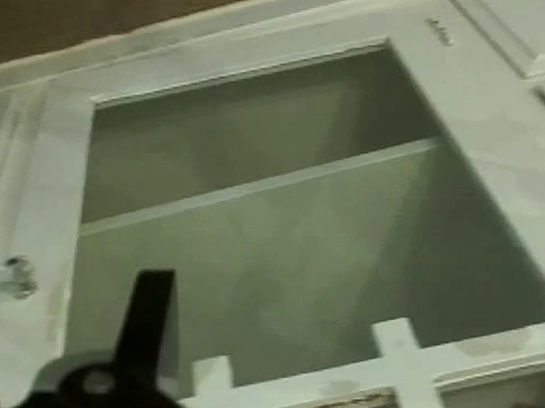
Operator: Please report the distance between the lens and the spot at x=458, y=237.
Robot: Its depth is about 35.4 inches.
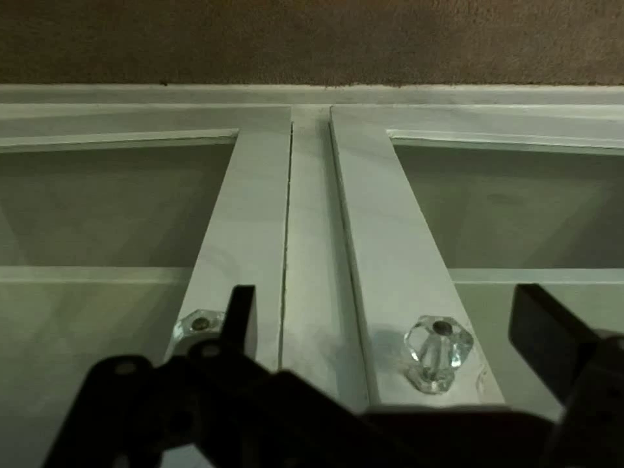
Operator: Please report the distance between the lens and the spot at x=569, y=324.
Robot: Its depth is about 5.1 inches.
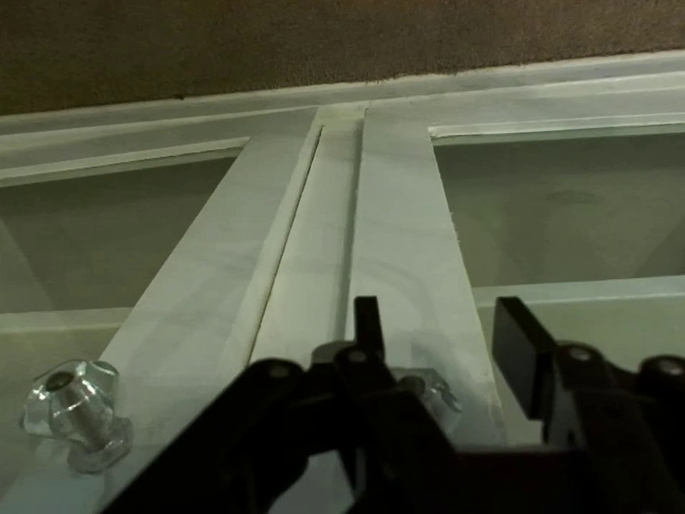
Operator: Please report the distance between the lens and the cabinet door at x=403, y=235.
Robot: Its depth is about 11.3 inches.
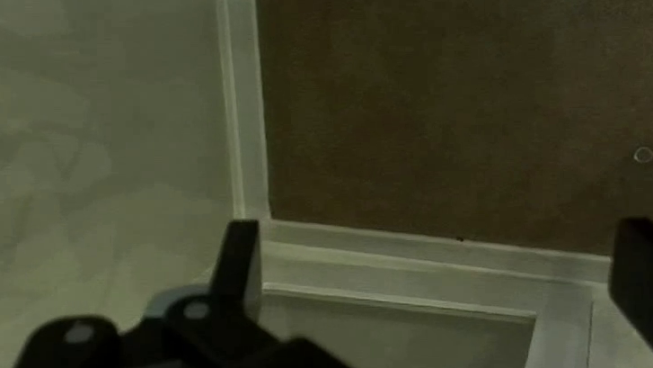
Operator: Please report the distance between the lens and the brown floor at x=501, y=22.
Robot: Its depth is about 34.0 inches.
